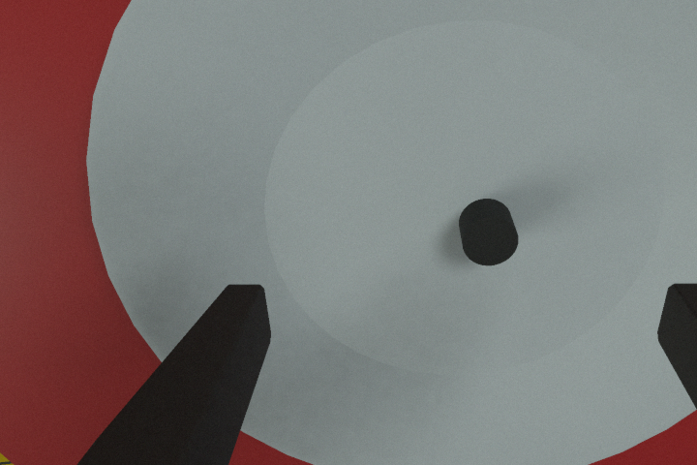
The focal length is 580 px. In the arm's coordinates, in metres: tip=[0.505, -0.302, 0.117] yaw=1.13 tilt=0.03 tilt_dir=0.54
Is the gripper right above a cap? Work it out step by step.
Cap: at (488, 232)
Going straight down, the gripper lands at: (442, 167)
Gap right in the image ≈ 0.015 m
Gap up in the image ≈ -0.017 m
Image right, in the arm's axes = (cos(yaw), sin(yaw)) = (cos(1.13), sin(1.13)) = (0.427, 0.904)
Image up, in the arm's axes = (-sin(yaw), cos(yaw)) = (-0.904, 0.427)
Move = gap right · image right + gap up · image up = 0.015 · (0.427, 0.904) + (-0.017) · (-0.904, 0.427) = (0.022, 0.006) m
New position = tip + move = (0.505, -0.302) + (0.022, 0.006) = (0.527, -0.296) m
Length of the move = √(0.022² + 0.006²) = 0.023 m
Lined up (within 0.02 m)? 0.023 ≥ 0.02, so no
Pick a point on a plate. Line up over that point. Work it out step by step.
Plate: at (383, 174)
Going straight down, the gripper lands at: (442, 167)
Gap right in the image ≈ -0.020 m
Gap up in the image ≈ -0.003 m
Image right, in the arm's axes = (cos(yaw), sin(yaw)) = (cos(1.13), sin(1.13)) = (0.427, 0.904)
Image up, in the arm's axes = (-sin(yaw), cos(yaw)) = (-0.904, 0.427)
Move = gap right · image right + gap up · image up = -0.020 · (0.427, 0.904) + (-0.003) · (-0.904, 0.427) = (-0.006, -0.019) m
New position = tip + move = (0.505, -0.302) + (-0.006, -0.019) = (0.499, -0.321) m
Length of the move = √((-0.006)² + (-0.019)²) = 0.01992 m
Lined up before the move (within 0.02 m)? 0.01992 < 0.02, so yes
